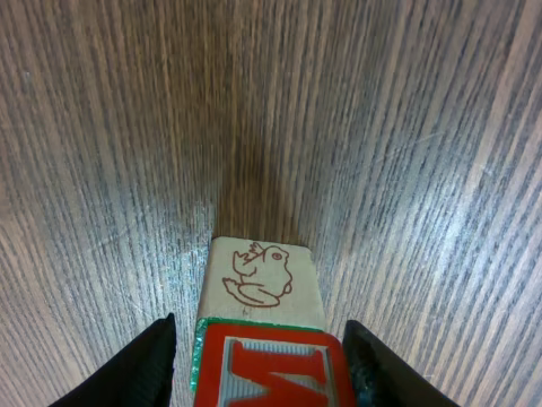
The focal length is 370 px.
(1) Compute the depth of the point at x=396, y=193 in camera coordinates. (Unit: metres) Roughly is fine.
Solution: 0.10 m
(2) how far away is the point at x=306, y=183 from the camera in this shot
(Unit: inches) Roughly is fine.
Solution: 4 in
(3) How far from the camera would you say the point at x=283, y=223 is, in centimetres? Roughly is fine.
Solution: 10 cm
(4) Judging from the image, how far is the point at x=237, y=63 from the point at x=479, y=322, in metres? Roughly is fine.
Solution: 0.12 m
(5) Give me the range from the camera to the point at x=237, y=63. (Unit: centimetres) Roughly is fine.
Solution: 8 cm
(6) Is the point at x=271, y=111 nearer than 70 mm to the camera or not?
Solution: no
